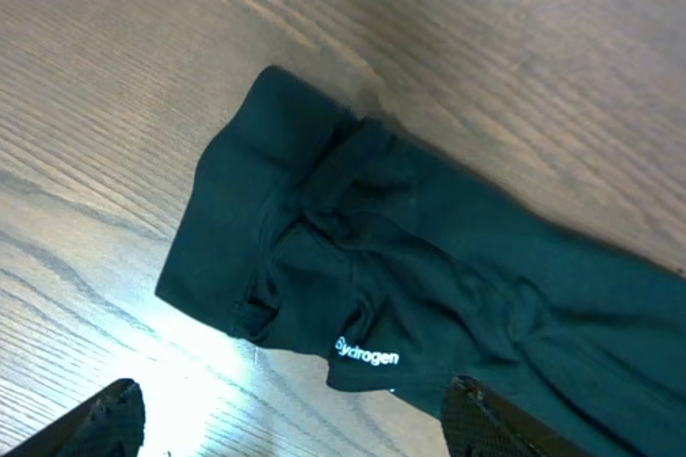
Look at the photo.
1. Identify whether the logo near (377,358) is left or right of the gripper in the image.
right
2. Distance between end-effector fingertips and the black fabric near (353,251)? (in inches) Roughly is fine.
roughly 10 inches
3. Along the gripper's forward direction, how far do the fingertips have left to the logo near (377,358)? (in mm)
roughly 195 millimetres
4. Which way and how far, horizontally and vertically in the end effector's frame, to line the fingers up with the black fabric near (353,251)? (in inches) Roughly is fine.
right 2 inches and down 3 inches
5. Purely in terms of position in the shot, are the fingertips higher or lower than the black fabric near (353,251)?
lower
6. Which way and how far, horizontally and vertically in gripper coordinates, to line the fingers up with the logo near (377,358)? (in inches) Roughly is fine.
right 3 inches and down 6 inches
